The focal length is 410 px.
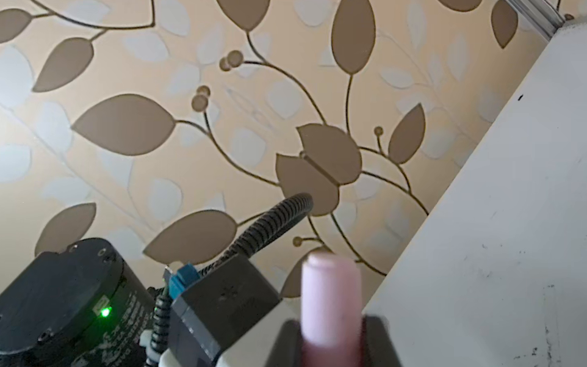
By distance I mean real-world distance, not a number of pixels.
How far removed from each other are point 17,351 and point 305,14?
0.609 meters

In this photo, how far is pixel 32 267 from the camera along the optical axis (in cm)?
23.9

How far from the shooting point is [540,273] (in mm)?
423

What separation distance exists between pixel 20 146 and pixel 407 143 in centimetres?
64.3

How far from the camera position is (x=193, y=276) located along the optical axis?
0.554ft

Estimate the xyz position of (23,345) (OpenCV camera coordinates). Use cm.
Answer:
(-11.3, 6.1, 20.0)

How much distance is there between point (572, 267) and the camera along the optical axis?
0.392 m

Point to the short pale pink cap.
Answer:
(327, 296)

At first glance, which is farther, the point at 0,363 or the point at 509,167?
the point at 509,167

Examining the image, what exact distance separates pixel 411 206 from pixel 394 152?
10.0 cm

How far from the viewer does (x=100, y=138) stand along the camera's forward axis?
0.697 metres

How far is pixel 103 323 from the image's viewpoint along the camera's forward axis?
209 millimetres

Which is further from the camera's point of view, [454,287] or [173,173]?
[173,173]

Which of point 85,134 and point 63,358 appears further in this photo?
point 85,134

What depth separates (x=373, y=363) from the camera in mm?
82

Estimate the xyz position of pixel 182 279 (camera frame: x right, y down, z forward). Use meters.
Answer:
(-0.041, 0.032, 0.170)

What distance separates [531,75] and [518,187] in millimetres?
240

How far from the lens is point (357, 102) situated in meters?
0.719
